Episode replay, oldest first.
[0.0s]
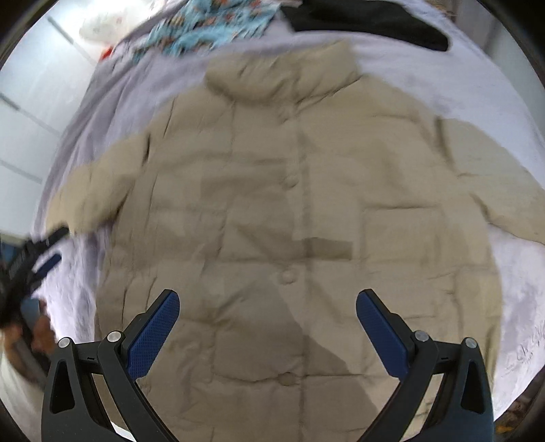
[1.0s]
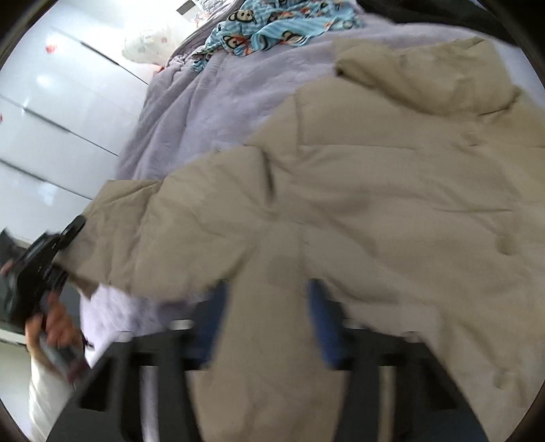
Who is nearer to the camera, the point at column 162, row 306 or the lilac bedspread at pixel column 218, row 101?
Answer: The point at column 162, row 306.
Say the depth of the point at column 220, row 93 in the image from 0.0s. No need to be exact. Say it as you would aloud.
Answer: Two hundred eighty-five millimetres.
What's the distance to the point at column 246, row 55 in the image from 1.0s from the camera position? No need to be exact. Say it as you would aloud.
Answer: Three hundred fifty-four millimetres.
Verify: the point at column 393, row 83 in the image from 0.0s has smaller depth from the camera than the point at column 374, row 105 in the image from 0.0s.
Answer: Nope.
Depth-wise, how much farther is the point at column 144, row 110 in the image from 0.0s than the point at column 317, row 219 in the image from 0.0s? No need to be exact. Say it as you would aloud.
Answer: One hundred seventy-four millimetres.
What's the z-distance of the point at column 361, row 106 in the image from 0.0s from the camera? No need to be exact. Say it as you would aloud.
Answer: Two hundred thirty-three millimetres.
